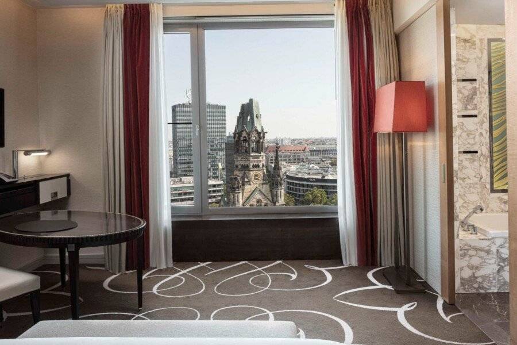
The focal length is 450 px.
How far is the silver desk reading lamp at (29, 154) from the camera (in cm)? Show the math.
Edge pixels: (12, 153), (51, 153)
True size ≈ 33.3 cm
Size in the image = 51 − 12 = 39 px
Depth = focal length × true size ÷ size in the image = 450 × 33.3 ÷ 39 = 384.2 cm
